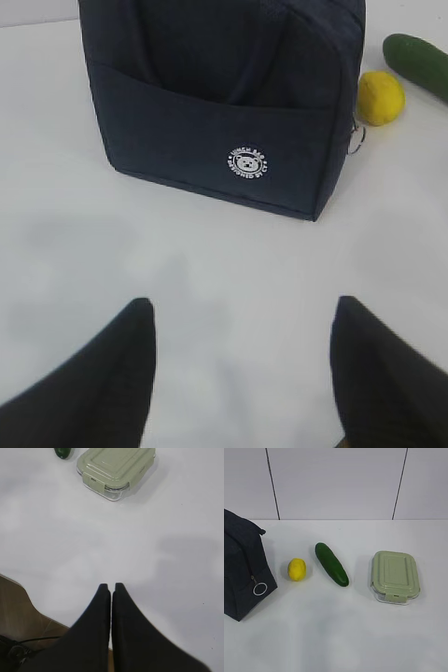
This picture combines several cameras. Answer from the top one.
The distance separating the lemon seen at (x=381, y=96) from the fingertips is 0.424 meters.
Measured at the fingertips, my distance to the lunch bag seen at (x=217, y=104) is 0.258 meters.
